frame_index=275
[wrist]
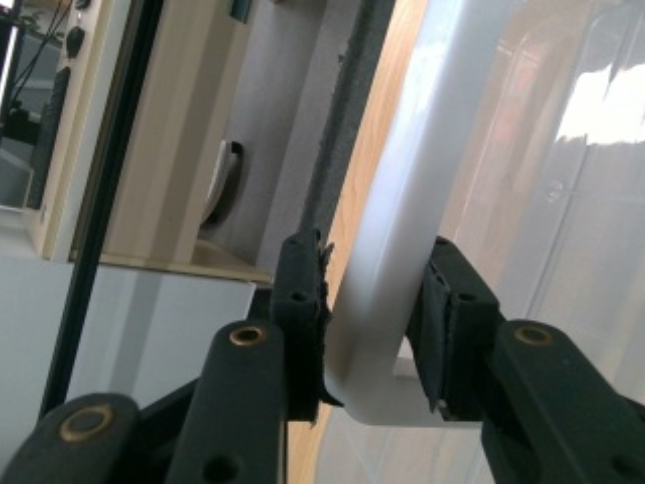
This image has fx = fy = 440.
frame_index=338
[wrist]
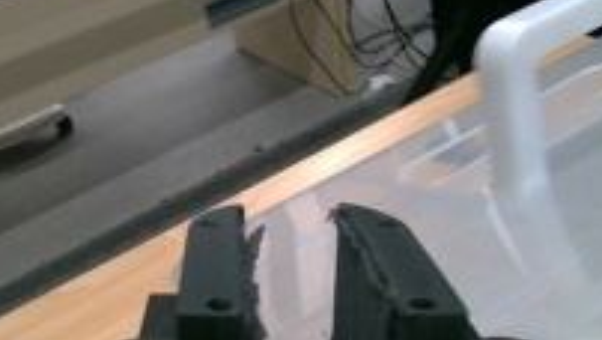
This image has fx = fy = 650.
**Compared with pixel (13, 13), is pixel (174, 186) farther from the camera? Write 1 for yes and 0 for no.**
1

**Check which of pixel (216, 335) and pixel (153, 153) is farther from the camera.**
pixel (153, 153)

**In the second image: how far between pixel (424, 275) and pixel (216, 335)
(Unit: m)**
approx. 0.03 m

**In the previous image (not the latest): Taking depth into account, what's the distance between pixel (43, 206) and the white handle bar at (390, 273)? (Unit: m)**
approx. 1.41 m

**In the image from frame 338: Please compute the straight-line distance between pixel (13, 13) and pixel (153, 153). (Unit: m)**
approx. 0.60 m

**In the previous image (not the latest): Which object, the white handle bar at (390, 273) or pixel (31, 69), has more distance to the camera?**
pixel (31, 69)

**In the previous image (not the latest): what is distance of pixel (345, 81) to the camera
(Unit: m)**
approx. 1.47 m

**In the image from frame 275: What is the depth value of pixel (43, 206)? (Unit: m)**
approx. 1.24 m

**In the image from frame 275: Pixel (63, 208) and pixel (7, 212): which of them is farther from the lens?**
pixel (7, 212)

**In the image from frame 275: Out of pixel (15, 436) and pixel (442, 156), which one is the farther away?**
pixel (15, 436)

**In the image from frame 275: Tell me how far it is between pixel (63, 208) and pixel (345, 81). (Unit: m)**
approx. 0.94 m

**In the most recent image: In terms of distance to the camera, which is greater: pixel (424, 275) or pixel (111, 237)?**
pixel (111, 237)

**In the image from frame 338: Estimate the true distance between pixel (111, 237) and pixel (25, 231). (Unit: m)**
approx. 0.25 m

